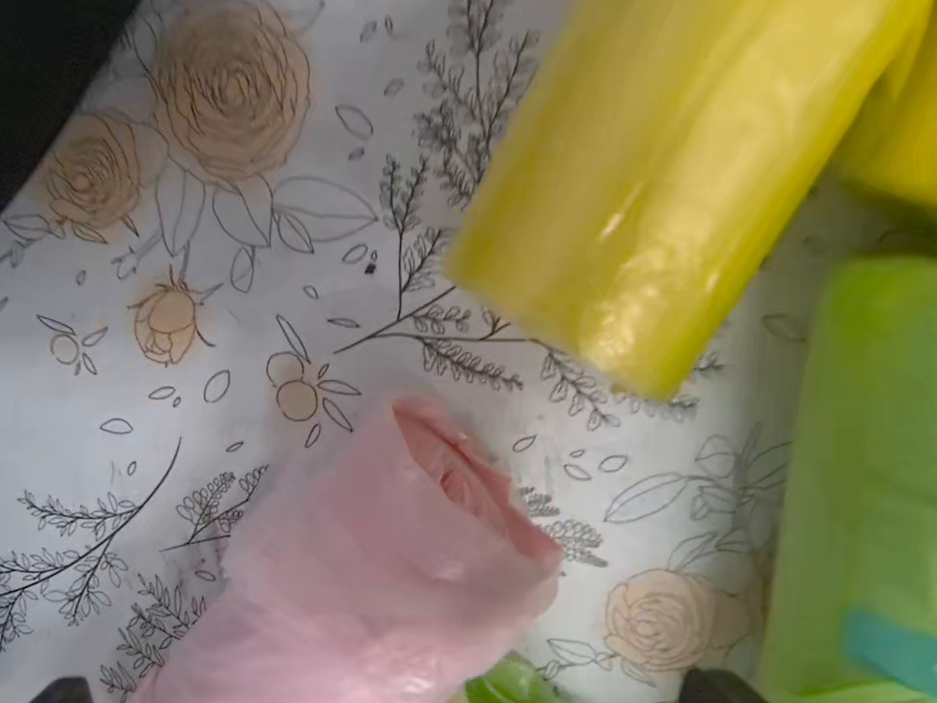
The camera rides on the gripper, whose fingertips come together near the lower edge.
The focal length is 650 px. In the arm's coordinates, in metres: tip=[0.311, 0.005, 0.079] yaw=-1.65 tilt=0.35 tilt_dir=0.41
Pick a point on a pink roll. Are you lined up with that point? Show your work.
Pink roll: at (392, 572)
Where the gripper would land: (403, 608)
Offset right in the picture ≈ -0.001 m
Offset up in the picture ≈ 0.006 m
Picture right, in the arm's axes = (cos(yaw), sin(yaw)) = (cos(-1.65), sin(-1.65)) = (-0.079, -0.997)
Picture up, in the arm's axes = (-sin(yaw), cos(yaw)) = (0.997, -0.079)
Move = offset right × picture right + offset up × picture up = -0.001 × (-0.079, -0.997) + 0.006 × (0.997, -0.079) = (0.006, 0.001) m
Target = tip + move = (0.311, 0.005) + (0.006, 0.001) = (0.317, 0.006) m
Length of the move = √(0.006² + 0.001²) = 0.006 m
Lined up (within 0.02 m)? 0.006 < 0.02, so yes
